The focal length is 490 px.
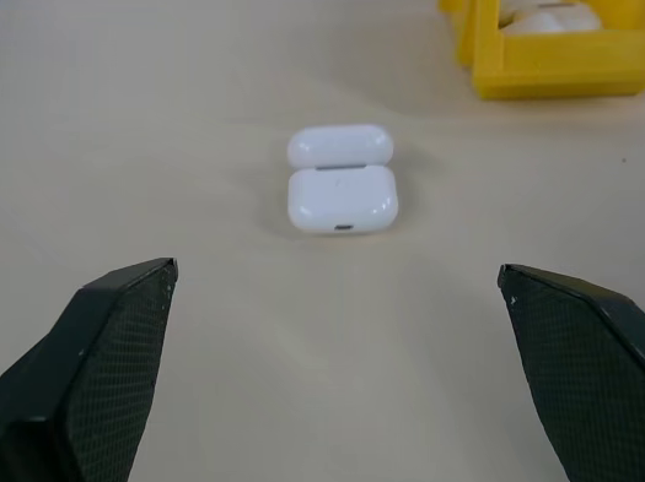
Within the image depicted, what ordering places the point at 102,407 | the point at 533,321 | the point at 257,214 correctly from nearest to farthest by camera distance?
the point at 102,407
the point at 533,321
the point at 257,214

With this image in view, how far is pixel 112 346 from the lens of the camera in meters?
0.067

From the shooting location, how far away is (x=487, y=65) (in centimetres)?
26.5

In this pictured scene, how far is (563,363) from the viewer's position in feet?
0.261

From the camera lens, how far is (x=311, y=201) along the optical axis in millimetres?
217

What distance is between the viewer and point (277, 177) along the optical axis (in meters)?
0.255

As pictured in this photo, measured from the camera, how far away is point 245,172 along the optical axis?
25.9cm

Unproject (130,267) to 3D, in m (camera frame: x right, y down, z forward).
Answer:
(-0.036, 0.005, 0.090)

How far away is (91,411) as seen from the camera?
0.201 feet

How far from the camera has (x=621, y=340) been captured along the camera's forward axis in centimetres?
6.7

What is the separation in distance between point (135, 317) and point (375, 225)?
5.93 inches

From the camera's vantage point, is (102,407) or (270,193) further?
(270,193)

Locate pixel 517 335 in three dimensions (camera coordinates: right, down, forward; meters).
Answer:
(0.039, 0.019, 0.097)

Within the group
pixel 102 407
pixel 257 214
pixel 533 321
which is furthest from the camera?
pixel 257 214

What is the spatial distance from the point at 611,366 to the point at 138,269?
0.259ft

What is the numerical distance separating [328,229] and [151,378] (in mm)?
139

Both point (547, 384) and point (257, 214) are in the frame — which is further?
point (257, 214)

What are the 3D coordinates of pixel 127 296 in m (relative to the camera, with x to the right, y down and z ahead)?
(-0.030, 0.009, 0.073)

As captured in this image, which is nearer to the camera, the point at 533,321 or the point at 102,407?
the point at 102,407

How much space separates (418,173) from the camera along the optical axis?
0.250 m

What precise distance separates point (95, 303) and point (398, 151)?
0.215m
